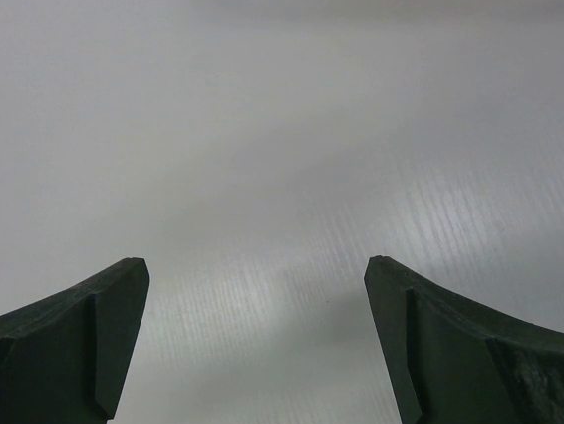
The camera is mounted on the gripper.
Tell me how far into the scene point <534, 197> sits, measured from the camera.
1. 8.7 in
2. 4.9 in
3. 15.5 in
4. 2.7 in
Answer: 1. 8.7 in
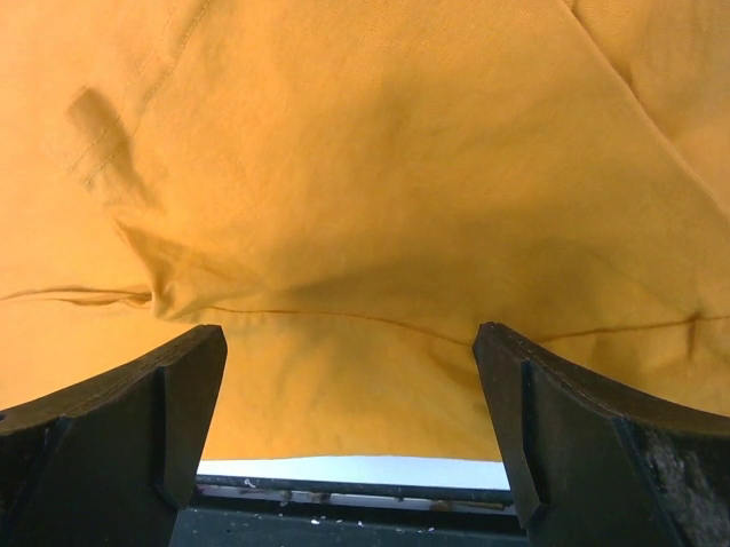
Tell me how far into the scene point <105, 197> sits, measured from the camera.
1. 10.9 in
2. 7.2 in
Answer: 2. 7.2 in
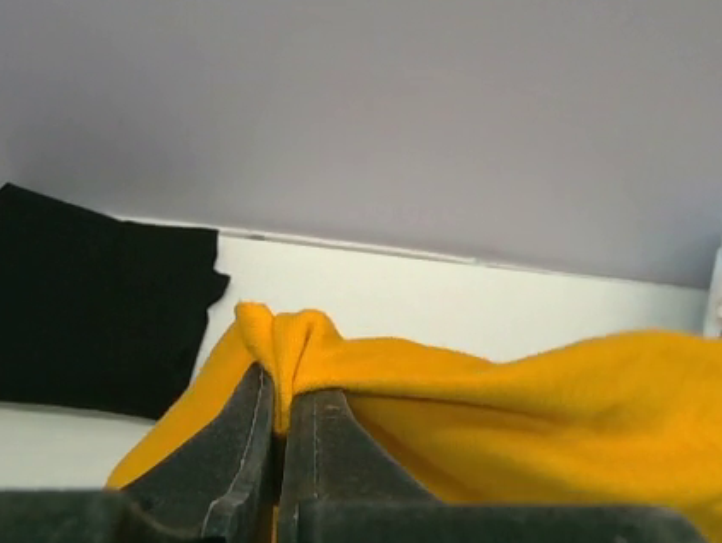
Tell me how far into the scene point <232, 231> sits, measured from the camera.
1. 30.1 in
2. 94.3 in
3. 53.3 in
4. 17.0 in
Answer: 1. 30.1 in
